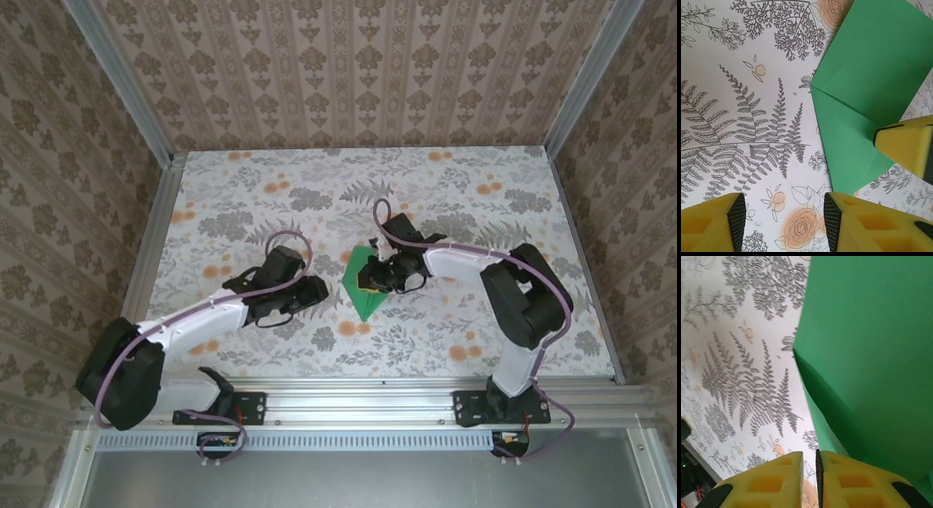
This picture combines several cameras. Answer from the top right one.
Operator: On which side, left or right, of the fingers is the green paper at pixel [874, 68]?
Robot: right
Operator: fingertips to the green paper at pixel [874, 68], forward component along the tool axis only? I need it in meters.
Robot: 0.110 meters
